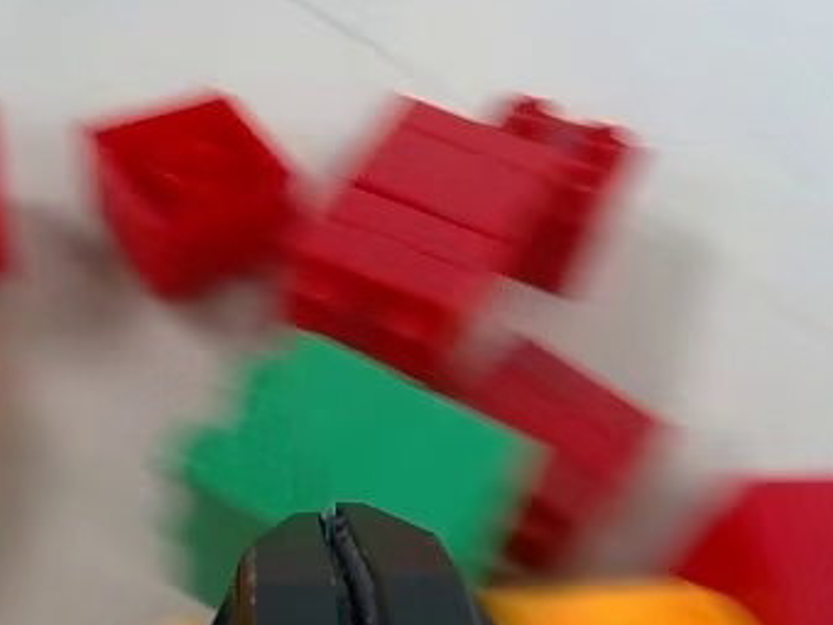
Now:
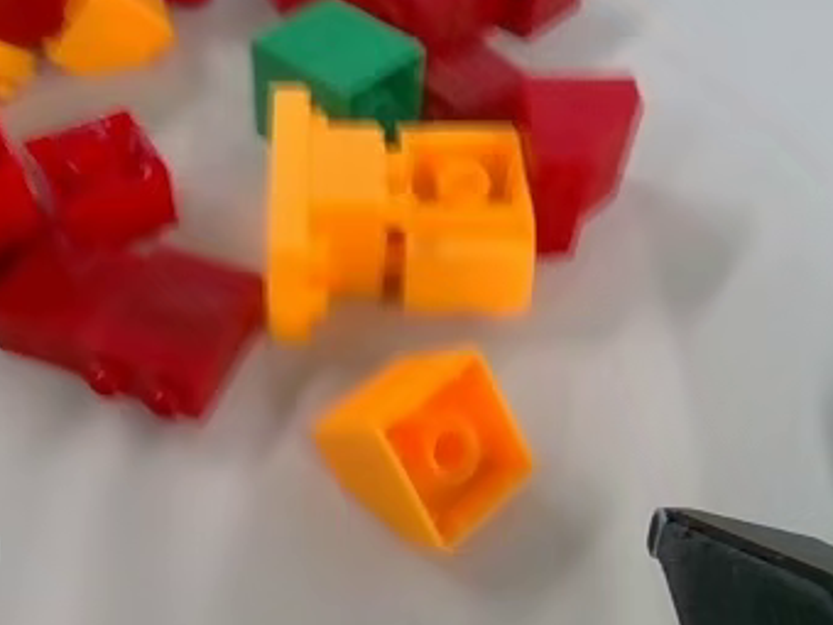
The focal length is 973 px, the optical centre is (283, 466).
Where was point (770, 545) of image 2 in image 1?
on the gripper
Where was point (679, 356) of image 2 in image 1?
out of view
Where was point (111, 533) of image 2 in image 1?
out of view
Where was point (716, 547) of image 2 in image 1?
on the gripper
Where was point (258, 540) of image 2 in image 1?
out of view
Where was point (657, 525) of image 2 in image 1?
on the gripper
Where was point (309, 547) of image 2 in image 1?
out of view
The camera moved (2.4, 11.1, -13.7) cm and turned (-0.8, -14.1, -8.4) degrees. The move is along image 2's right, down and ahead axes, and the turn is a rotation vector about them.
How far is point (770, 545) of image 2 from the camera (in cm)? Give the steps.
In image 1: it moves with the camera, so can't triangulate
Depth by eye ~ 8.5 cm
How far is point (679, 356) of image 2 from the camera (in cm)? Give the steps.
In image 1: out of view, so can't triangulate
Depth by eye ~ 22.8 cm
